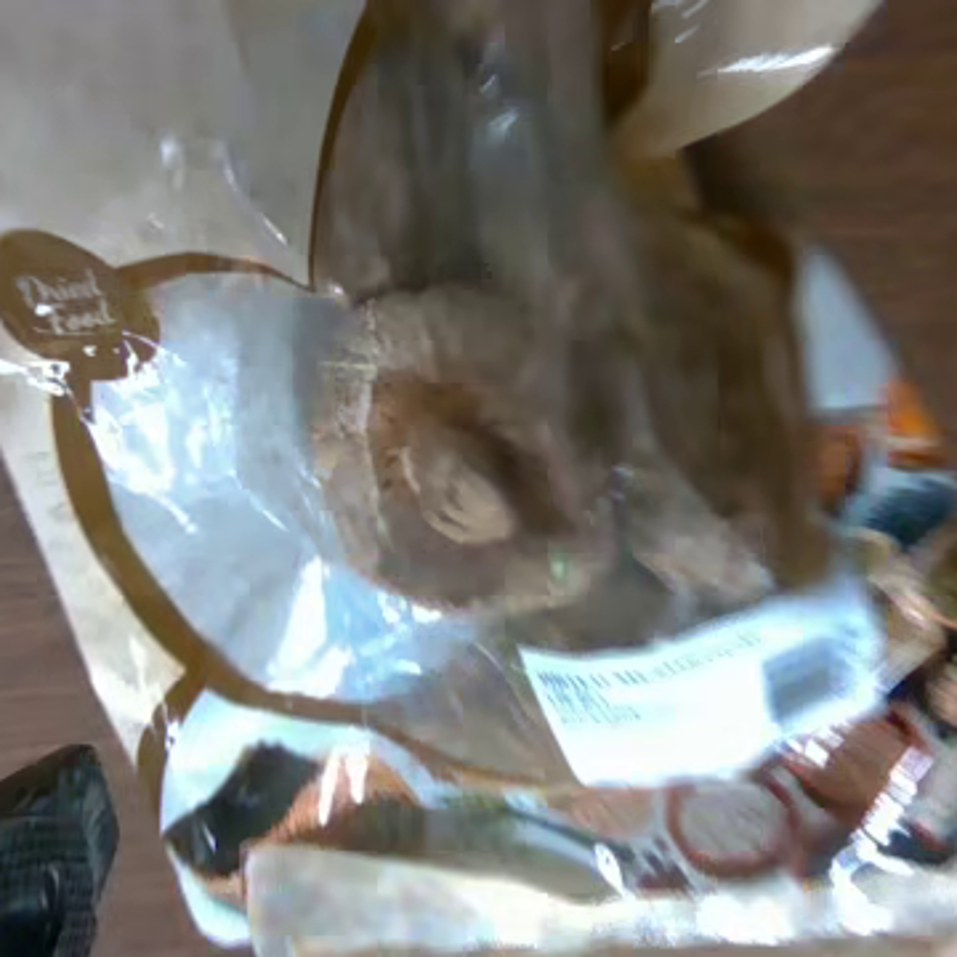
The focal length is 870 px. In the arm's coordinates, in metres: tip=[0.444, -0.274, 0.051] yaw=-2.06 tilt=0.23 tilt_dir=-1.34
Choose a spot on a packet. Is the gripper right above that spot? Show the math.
Packet: pixel (490, 493)
Going straight down, the gripper lands at: (506, 673)
Gap right in the picture ≈ -0.003 m
Gap up in the picture ≈ 0.028 m
Picture right, in the arm's axes = (cos(yaw), sin(yaw)) = (cos(-2.06), sin(-2.06)) = (-0.470, -0.883)
Picture up, in the arm's axes = (-sin(yaw), cos(yaw)) = (0.883, -0.470)
Move = gap right × picture right + gap up × picture up = -0.003 × (-0.470, -0.883) + 0.028 × (0.883, -0.470) = (0.026, -0.011) m
Target = tip + move = (0.444, -0.274) + (0.026, -0.011) = (0.470, -0.285) m
Distance to move = √(0.026² + (-0.011)²) = 0.028 m
Lined up (within 0.02 m)? 0.028 ≥ 0.02, so no
